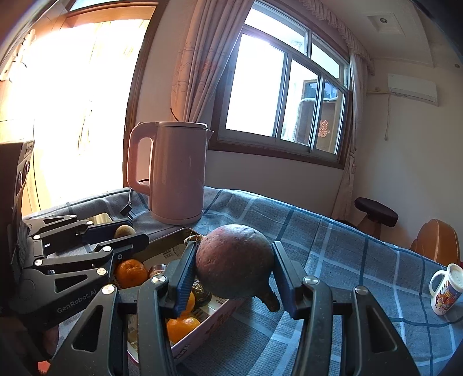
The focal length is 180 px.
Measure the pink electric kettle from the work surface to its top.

About 8.2 inches.

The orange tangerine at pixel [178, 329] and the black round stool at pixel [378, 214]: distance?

About 80.4 inches.

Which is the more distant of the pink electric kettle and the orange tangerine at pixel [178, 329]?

The pink electric kettle.

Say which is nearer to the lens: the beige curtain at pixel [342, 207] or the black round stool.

The black round stool.

